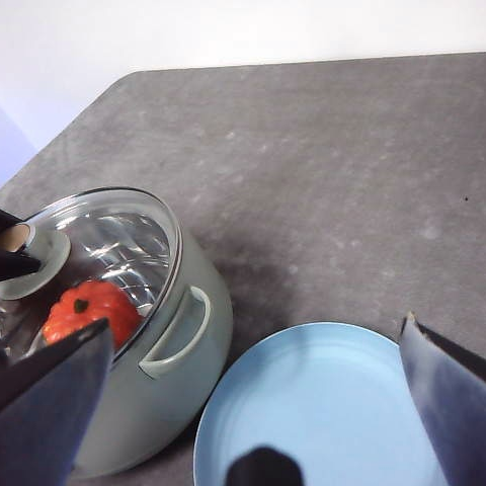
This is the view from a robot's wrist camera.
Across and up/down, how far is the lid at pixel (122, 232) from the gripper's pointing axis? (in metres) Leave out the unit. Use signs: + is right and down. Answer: (-0.140, 0.091)
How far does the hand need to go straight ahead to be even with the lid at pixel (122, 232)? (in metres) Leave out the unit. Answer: 0.333
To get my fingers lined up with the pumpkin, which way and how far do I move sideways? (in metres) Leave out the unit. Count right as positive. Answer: -0.147
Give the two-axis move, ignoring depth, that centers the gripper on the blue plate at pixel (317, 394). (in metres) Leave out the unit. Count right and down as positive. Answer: (0.052, 0.192)
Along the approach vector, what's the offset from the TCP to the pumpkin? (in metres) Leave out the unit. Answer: 0.249
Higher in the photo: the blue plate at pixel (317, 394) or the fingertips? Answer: the fingertips
